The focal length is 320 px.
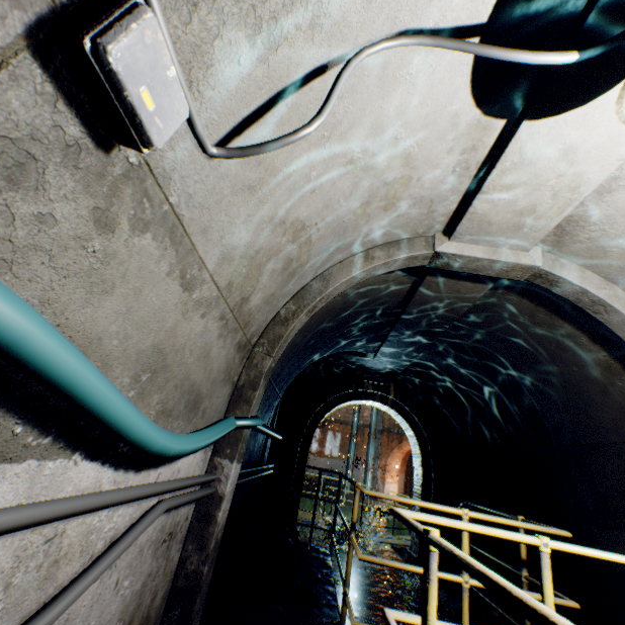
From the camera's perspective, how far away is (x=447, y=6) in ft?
5.34

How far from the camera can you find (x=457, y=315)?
4917 millimetres

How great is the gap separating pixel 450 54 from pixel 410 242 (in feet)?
5.92

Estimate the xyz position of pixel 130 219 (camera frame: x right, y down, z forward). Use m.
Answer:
(-0.64, -0.32, 1.13)

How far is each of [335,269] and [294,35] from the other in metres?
2.15

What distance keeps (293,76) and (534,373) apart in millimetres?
5290

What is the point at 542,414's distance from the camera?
5.11 meters

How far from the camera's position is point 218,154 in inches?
52.6

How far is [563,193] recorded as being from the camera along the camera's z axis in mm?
2672

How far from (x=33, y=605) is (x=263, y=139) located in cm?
203

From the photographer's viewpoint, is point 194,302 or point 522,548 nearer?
point 194,302

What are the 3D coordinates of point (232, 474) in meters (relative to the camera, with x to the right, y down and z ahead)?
(-0.65, 1.31, 2.59)

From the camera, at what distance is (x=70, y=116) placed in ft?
2.71

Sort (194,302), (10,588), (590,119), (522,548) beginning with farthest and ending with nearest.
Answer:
1. (522,548)
2. (590,119)
3. (194,302)
4. (10,588)

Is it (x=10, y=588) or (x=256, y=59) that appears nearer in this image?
(x=10, y=588)

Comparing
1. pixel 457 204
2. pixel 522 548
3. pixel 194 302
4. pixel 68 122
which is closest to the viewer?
pixel 68 122

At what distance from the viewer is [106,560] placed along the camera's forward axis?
129 centimetres

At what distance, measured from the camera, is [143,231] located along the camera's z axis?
1205mm

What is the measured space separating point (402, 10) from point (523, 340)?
14.8 feet

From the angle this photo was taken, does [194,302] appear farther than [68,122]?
Yes

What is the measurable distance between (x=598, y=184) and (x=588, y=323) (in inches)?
75.2

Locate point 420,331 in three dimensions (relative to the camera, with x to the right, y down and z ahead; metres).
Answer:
(1.89, 0.33, 5.72)

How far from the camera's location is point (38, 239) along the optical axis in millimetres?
840
